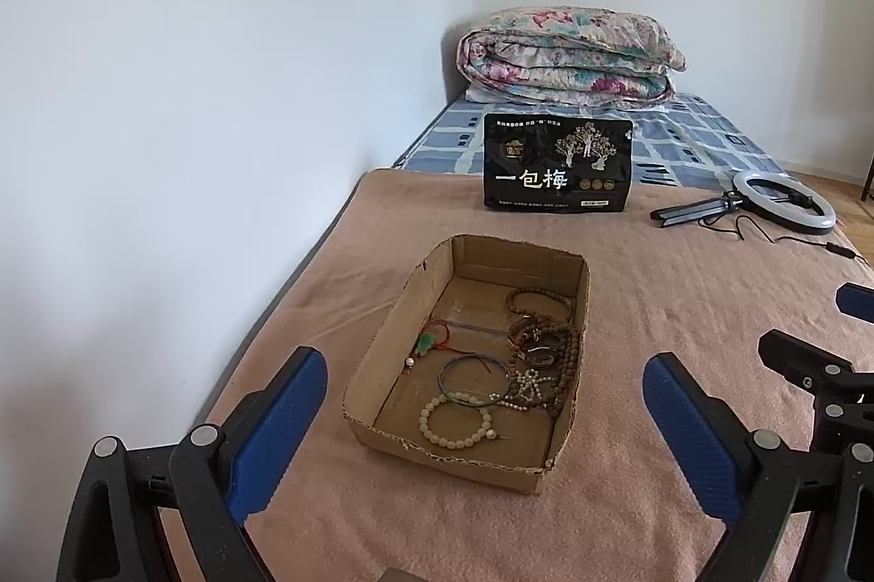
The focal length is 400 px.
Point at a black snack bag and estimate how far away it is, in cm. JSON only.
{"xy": [558, 164], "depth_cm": 59.0}
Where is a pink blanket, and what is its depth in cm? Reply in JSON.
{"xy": [674, 325], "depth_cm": 40.9}
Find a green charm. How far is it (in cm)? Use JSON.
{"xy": [430, 342], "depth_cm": 39.5}
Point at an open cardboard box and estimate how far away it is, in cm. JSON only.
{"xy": [383, 345], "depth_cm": 33.9}
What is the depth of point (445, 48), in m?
1.153
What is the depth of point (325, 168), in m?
0.575
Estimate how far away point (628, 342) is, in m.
0.394
